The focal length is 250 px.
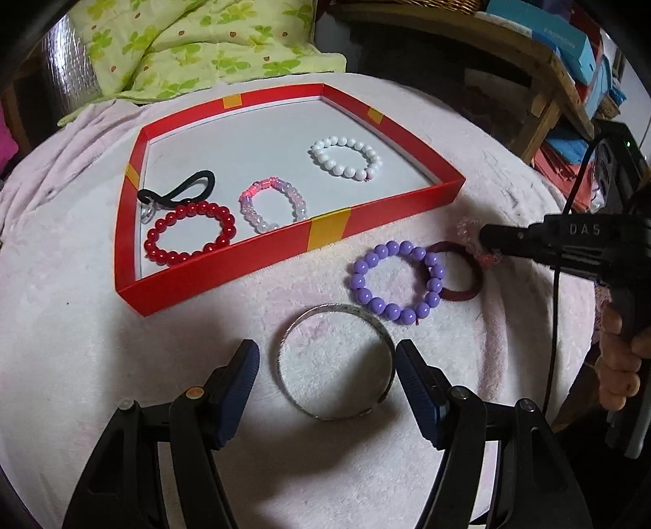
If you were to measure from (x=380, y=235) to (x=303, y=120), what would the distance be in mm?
192

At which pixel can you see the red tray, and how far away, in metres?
(134, 228), 0.145 metres

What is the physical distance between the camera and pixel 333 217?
0.450 feet

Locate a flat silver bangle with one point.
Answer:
(335, 361)

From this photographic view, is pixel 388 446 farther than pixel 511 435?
Yes

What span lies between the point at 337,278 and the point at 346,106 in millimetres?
259

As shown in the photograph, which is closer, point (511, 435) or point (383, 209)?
point (511, 435)

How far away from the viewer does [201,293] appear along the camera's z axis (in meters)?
0.136

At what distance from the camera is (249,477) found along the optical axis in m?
0.090

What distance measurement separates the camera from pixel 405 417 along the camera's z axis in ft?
0.366

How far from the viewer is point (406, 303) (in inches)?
5.61

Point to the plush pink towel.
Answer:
(82, 346)

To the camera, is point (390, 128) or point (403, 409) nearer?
point (403, 409)

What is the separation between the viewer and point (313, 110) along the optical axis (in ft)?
0.899

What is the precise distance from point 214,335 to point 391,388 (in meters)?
0.099

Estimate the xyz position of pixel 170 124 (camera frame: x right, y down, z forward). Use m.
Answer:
(-0.199, -0.199, 0.230)

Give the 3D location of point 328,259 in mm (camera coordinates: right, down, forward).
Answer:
(2, -12, 155)

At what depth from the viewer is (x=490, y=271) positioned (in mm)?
161

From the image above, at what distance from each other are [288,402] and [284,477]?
0.134 ft

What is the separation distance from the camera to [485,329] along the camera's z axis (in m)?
0.138
